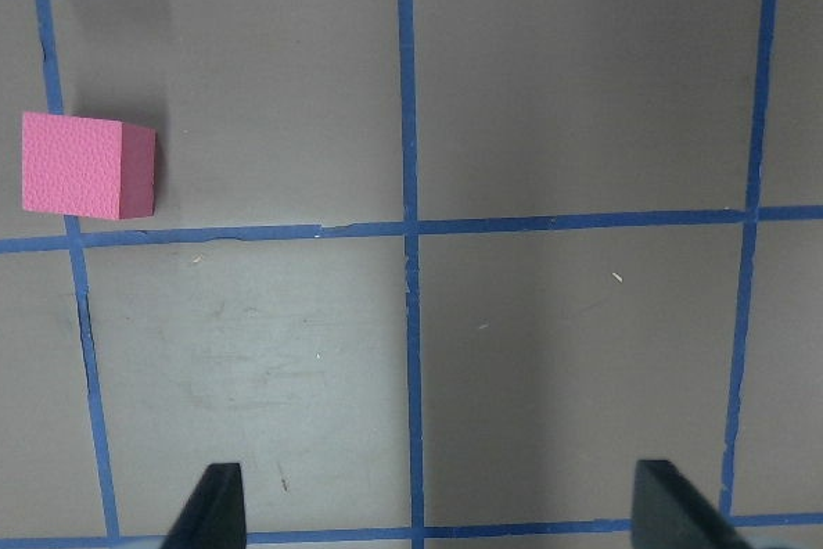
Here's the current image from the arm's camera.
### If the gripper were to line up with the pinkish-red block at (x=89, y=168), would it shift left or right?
left

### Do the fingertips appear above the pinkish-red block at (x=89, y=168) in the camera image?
no

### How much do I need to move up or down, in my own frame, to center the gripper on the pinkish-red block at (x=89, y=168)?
up: 7.7 cm

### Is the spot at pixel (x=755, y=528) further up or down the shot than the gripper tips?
down

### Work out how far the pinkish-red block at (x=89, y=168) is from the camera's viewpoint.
39.1 cm

